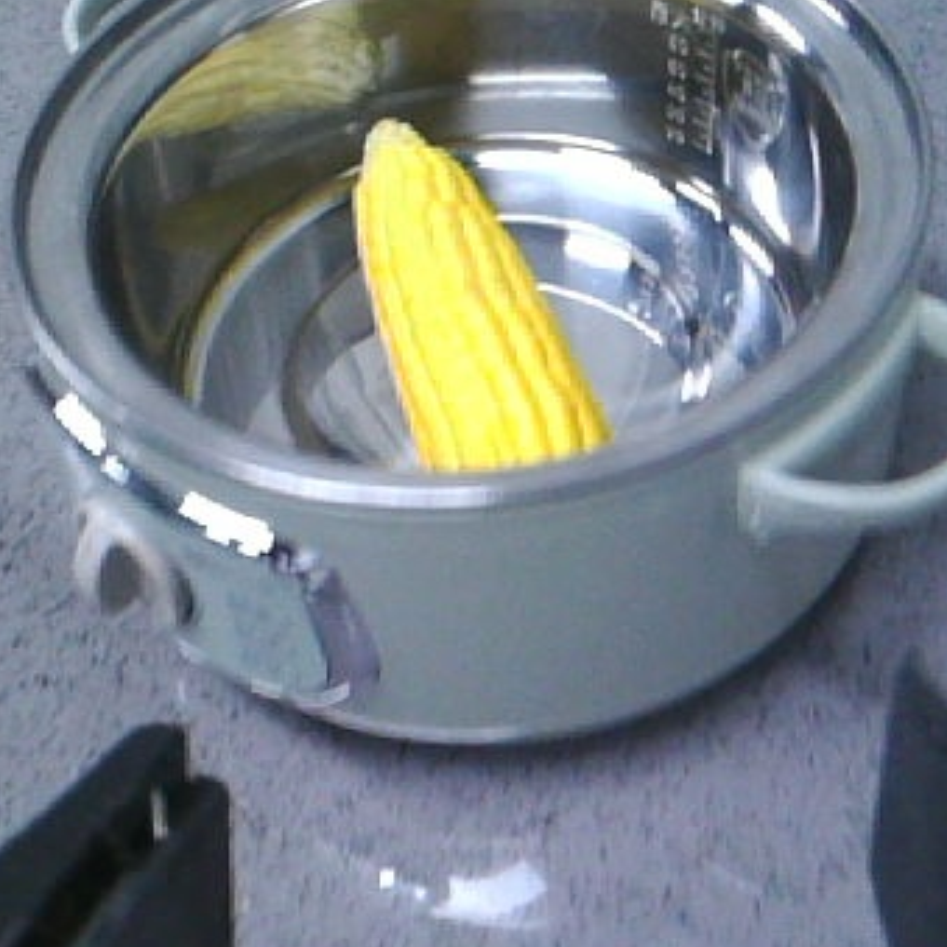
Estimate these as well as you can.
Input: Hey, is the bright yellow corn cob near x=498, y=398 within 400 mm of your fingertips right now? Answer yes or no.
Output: Yes.
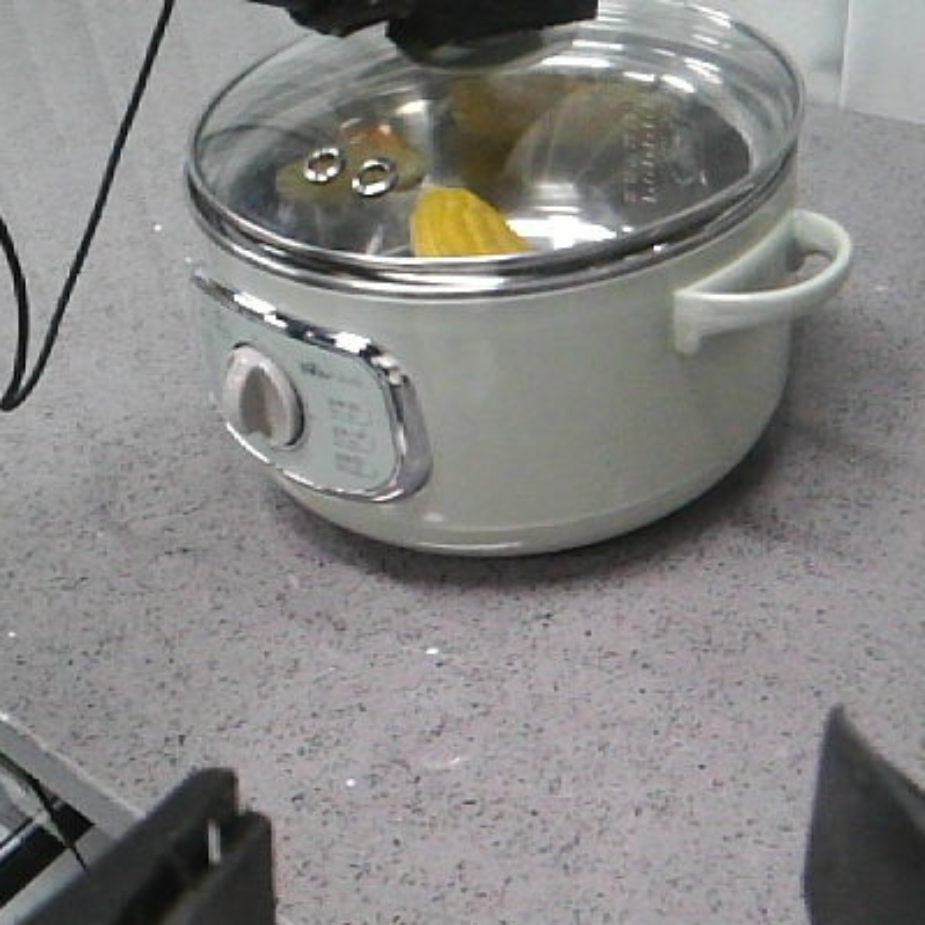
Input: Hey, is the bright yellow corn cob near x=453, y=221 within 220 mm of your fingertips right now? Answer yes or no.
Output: No.
